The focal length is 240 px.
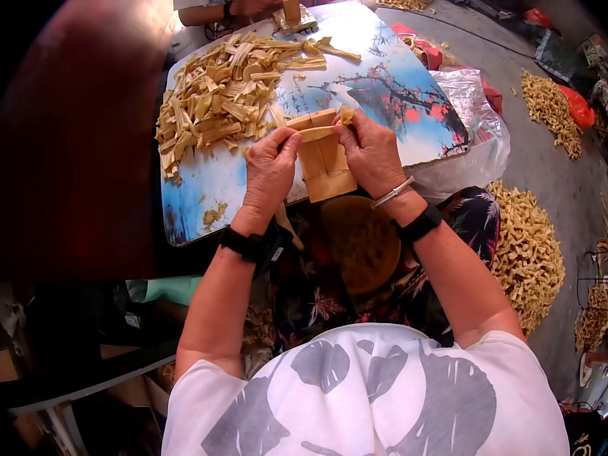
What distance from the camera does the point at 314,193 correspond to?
34.3 cm

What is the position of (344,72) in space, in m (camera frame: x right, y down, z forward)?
(0.073, -0.308, 0.383)

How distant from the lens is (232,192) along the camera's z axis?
0.383m

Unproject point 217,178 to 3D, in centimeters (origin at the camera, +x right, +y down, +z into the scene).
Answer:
(-15.6, -9.0, 39.5)

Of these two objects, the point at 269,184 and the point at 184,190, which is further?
the point at 184,190

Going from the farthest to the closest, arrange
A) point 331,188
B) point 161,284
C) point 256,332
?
point 256,332, point 161,284, point 331,188

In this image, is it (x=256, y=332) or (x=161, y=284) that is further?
(x=256, y=332)

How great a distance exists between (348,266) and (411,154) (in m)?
0.356

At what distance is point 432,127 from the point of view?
1.106ft

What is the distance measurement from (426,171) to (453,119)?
12.0 cm

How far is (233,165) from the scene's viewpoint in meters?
0.393

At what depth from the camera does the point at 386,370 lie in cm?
21.6

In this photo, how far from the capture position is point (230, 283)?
26.8 cm

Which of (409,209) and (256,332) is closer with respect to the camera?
(409,209)

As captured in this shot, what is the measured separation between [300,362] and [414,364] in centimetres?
13.4

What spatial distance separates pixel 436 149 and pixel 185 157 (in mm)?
462

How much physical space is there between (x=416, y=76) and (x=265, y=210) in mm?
396

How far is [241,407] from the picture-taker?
0.596 feet

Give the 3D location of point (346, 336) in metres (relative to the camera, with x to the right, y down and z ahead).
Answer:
(0.057, 0.148, 0.292)

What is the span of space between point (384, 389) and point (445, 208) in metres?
0.353

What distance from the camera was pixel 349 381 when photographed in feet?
0.654

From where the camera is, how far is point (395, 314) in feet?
1.383

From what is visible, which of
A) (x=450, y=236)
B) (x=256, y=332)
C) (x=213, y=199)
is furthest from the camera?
(x=256, y=332)
